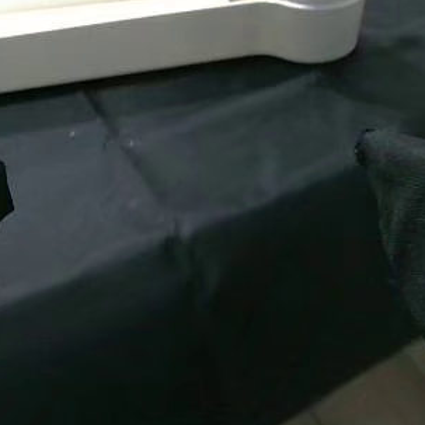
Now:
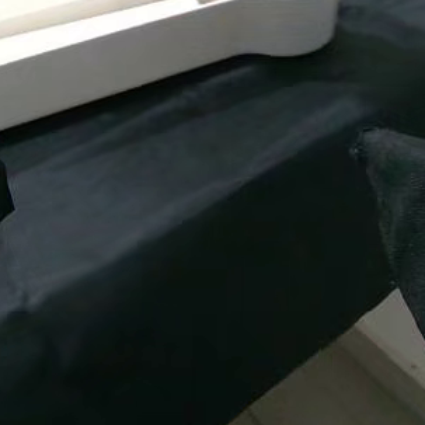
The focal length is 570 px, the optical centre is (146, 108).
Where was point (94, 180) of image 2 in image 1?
[238, 141]
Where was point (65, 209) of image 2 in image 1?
[212, 163]
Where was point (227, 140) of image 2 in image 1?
[366, 118]
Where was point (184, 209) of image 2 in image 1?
[327, 174]
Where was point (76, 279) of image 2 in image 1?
[227, 224]
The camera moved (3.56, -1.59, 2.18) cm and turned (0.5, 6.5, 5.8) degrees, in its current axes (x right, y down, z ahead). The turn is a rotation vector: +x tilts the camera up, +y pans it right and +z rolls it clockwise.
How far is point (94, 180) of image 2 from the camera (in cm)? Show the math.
In image 1: (238, 141)
Lens distortion: small
With the camera's turn undone = (238, 141) rotated by (-0.5, -6.5, -5.8) degrees = (176, 139)
Disparity in x = 176 - 94 = 82 px
Pixels from centre = 176 - 146 = 30 px
Depth = (focal length · move right - pixels from centre · move ahead) / disparity = (570 · 3.56 - 30 · 2.18) / 82 = (2029.2 - 65.4) / 82 = 1963.8 / 82 = 23.9 cm
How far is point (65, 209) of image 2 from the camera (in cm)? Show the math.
In image 1: (212, 163)
Lens distortion: small
With the camera's turn undone = (212, 163) rotated by (-0.5, -6.5, -5.8) degrees = (153, 164)
Disparity in x = 153 - 65 = 88 px
Pixels from centre = 153 - 146 = 7 px
Depth = (focal length · move right - pixels from centre · move ahead) / disparity = (570 · 3.56 - 7 · 2.18) / 88 = (2029.2 - 15.26) / 88 = 2013.94 / 88 = 22.9 cm
